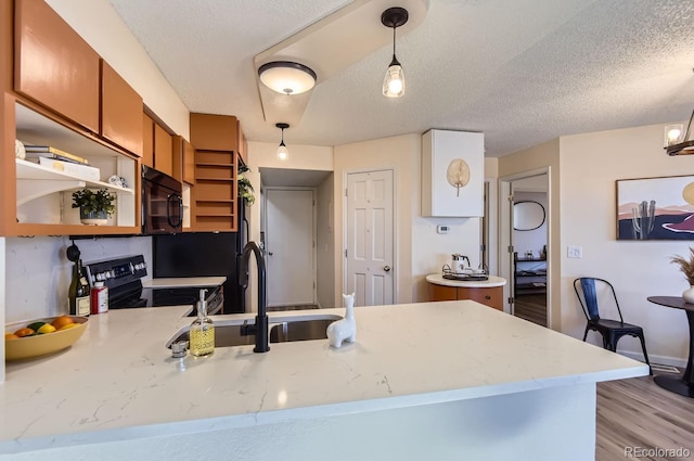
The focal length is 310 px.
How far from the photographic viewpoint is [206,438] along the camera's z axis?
901 mm

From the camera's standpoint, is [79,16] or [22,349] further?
[79,16]

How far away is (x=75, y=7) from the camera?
45.6 inches

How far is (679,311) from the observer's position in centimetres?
304

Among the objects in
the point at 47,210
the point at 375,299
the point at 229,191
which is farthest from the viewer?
the point at 375,299

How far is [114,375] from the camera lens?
0.92 meters

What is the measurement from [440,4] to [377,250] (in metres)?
2.57

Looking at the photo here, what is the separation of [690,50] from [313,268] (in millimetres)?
4699

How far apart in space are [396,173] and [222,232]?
6.39 ft

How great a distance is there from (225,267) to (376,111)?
6.71 feet

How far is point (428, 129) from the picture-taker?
330 cm

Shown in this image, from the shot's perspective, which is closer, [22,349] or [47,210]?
[22,349]

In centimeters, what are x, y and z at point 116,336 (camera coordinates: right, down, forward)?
(-94, 44, 126)

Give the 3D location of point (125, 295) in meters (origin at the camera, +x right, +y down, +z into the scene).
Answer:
(-1.47, 0.43, 2.05)

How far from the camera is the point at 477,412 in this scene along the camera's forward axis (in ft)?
3.54

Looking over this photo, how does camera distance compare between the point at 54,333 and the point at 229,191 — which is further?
the point at 229,191

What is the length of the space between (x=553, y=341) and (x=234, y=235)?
2.69 meters

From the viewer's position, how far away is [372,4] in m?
1.31

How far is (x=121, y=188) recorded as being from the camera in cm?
142

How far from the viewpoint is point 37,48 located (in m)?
0.91

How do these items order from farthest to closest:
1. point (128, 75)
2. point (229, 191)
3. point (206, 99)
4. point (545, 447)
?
1. point (229, 191)
2. point (206, 99)
3. point (128, 75)
4. point (545, 447)

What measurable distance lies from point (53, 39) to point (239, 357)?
1.18 meters

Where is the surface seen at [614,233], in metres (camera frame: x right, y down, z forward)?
(2.86, 0.03, 3.30)
